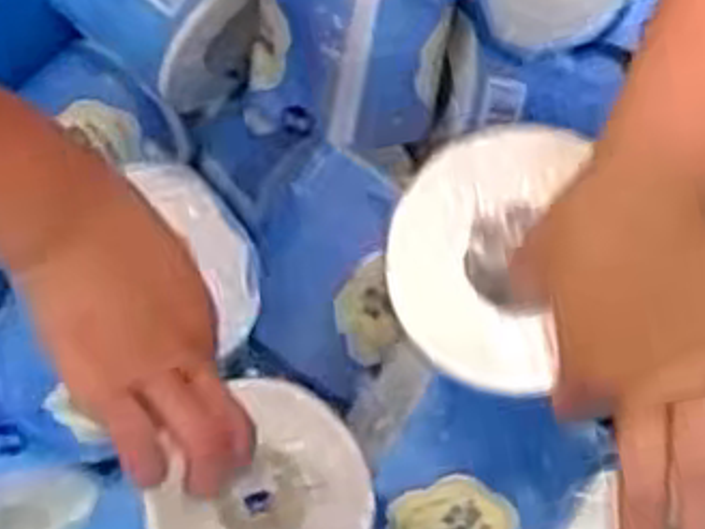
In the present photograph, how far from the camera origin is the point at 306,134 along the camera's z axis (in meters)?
0.73

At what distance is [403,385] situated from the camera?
0.66 m

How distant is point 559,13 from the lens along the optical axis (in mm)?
753

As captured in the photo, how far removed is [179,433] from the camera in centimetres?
52.5

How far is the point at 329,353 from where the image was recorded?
2.275ft

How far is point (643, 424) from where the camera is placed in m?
0.47

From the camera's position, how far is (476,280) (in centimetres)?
52.8

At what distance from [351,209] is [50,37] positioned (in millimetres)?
244

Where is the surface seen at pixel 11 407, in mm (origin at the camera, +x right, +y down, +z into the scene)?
(-163, 67, 664)

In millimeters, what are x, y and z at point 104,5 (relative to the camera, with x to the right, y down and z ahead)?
(-139, -145, 757)

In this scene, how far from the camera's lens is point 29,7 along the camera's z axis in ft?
2.61

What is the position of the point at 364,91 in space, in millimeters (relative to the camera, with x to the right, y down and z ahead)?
(6, -93, 723)

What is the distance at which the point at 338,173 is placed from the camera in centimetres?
71.3
